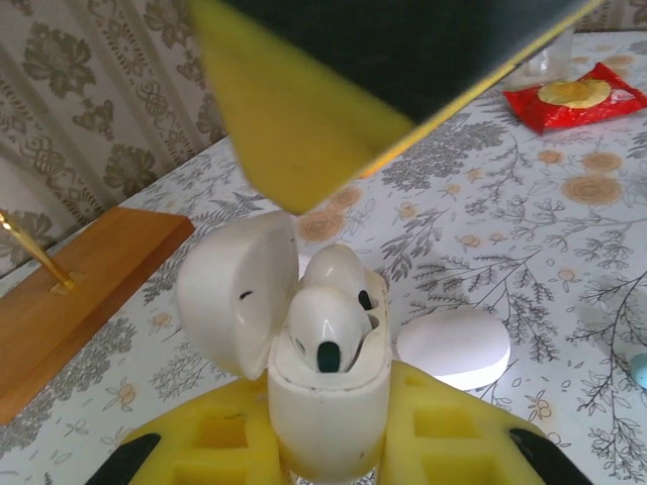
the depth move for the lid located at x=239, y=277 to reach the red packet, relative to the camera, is farther
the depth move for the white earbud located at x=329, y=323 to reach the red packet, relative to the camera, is farther
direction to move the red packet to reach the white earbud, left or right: left
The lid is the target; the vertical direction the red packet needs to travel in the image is down.
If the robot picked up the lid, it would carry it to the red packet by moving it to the right in the frame.
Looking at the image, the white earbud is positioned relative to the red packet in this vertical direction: down.
